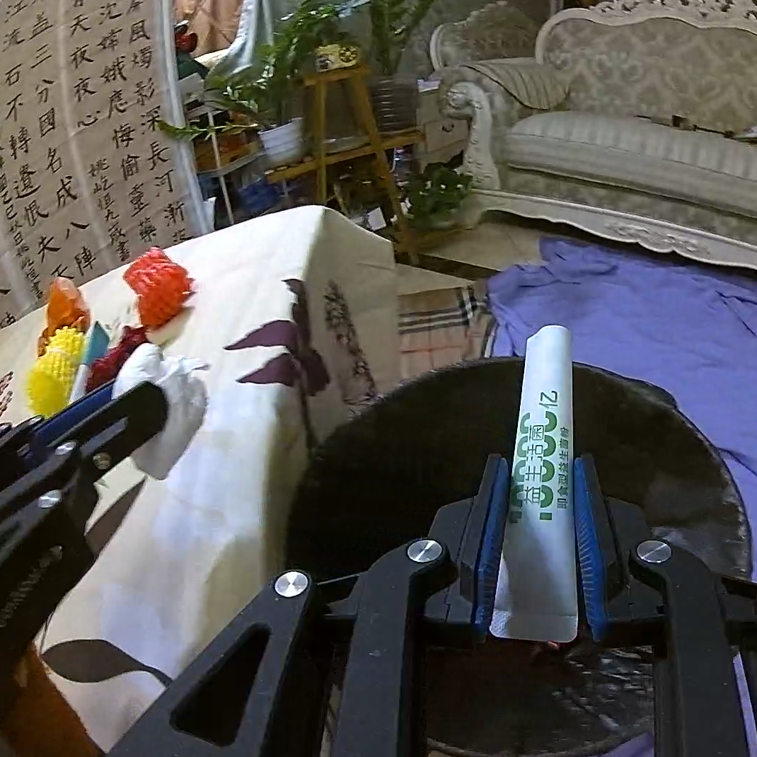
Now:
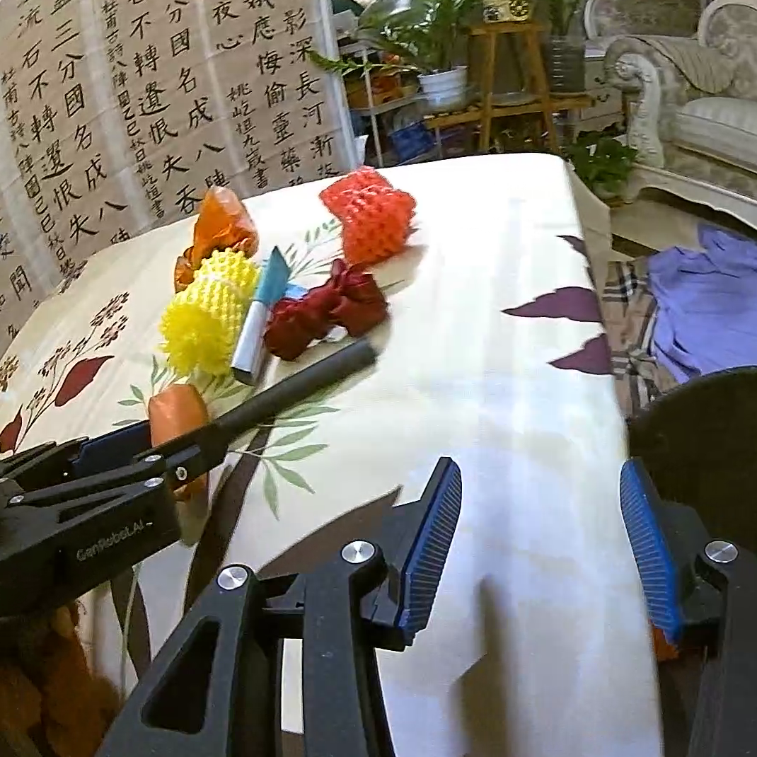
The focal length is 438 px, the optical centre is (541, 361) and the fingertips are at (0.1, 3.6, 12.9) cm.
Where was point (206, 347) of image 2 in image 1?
[54, 402]
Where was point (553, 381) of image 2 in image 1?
[236, 393]
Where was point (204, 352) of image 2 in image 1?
[53, 406]
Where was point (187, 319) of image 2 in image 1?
[41, 383]
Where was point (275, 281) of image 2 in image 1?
[95, 348]
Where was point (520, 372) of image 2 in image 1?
[220, 390]
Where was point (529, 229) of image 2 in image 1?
[266, 279]
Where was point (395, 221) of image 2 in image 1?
[169, 290]
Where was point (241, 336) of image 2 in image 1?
[73, 391]
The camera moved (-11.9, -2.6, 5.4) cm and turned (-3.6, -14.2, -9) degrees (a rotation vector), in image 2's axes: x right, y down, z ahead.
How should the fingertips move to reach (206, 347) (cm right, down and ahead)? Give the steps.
Match in image 1: (54, 402)
Lens distortion: too large to triangulate
Estimated depth: about 17.4 cm
Right of the camera: about -17.0 cm
Down from the camera: about -0.7 cm
Offset = (right, down, depth) - fingertips = (-17.0, -0.7, 17.4) - (0.1, 3.6, 12.9) = (-17.1, -4.3, 4.5) cm
Would closing now pinch that exact spot? no
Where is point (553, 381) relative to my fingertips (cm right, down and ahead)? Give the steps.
Match in image 1: (236, 393)
Lens distortion: too large to triangulate
Estimated depth: about 18.0 cm
Right of the camera = (x - centre x) * depth / focal length = (553 - 541) * 18.0 / 438 = 0.5 cm
Down from the camera = (y - centre y) * depth / focal length = (381 - 361) * 18.0 / 438 = 0.8 cm
Offset = (right, down, depth) - fingertips = (0.5, 0.8, 18.0) - (0.1, 3.6, 12.9) = (0.4, -2.8, 5.1) cm
Would closing now pinch that exact spot? no
